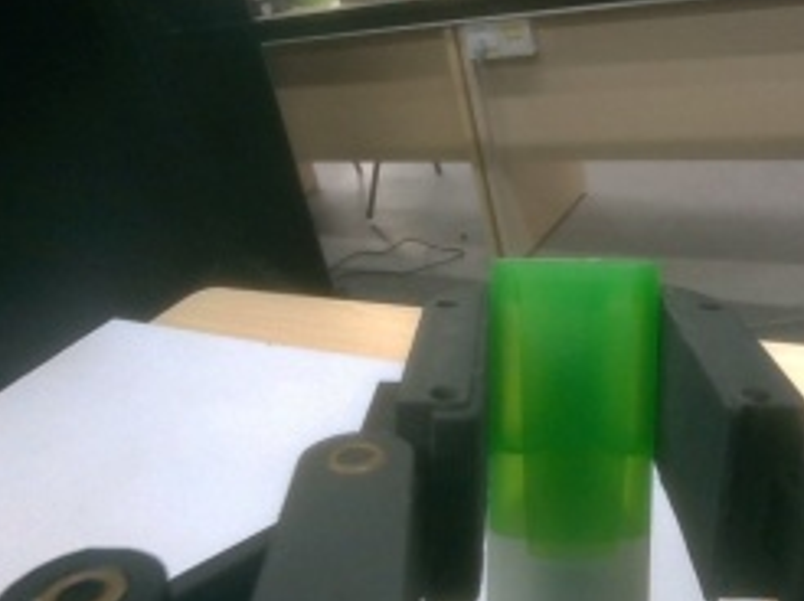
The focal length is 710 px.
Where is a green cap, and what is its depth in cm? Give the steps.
Location: (573, 308)
Edges: (575, 262), (575, 550)
Span in pixels = 550 − 262 = 288 px
True span ≈ 3.8 cm
Distance = focal length × true span / span in pixels = 710 × 3.8 / 288 = 9.4 cm
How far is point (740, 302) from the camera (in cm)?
163.9
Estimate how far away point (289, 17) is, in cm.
131.2
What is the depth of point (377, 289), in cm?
199.2
